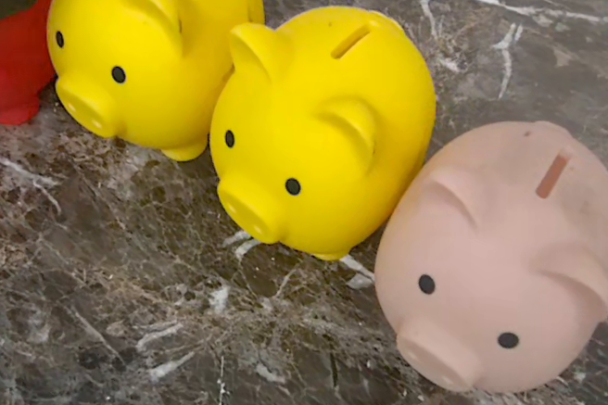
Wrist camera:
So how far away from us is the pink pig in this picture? approx. 23.3 cm
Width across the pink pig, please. approx. 8.6 cm
